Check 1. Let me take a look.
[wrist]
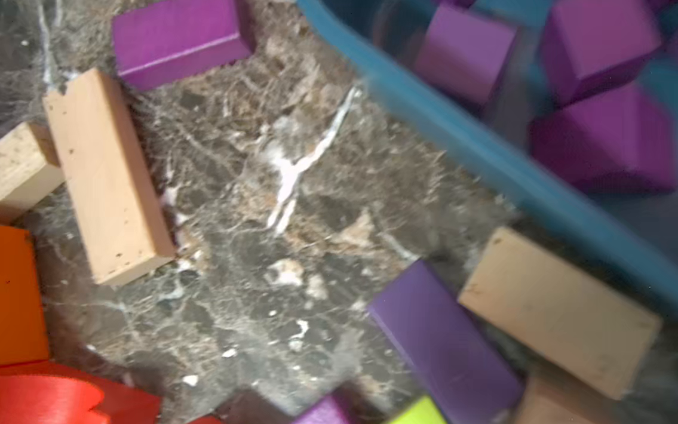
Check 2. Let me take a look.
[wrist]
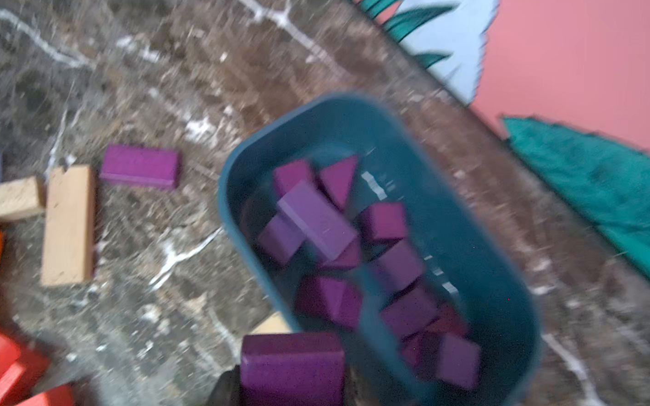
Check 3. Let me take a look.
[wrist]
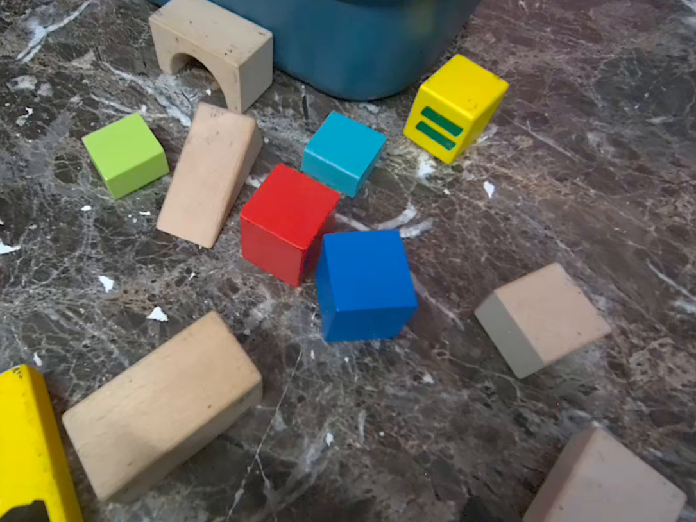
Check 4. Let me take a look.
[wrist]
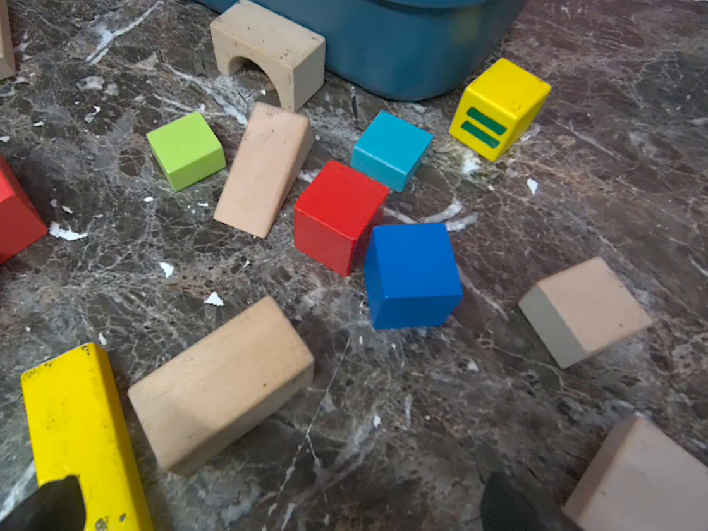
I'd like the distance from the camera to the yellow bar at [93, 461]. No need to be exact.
5 inches, roughly.
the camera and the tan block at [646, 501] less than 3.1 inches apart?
no
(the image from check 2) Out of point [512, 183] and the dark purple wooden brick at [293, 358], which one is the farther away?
It's point [512, 183].
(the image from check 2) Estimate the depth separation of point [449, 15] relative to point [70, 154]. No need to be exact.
I'd say 5 inches.
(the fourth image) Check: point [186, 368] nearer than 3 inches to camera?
no
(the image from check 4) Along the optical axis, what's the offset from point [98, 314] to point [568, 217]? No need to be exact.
Something like 2 inches.
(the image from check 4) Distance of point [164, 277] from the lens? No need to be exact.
It's roughly 7 inches from the lens.
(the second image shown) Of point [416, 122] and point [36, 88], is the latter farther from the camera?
no
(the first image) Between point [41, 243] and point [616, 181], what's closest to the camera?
Looks like point [616, 181].
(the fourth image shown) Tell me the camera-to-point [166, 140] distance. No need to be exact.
Maybe 8 inches.
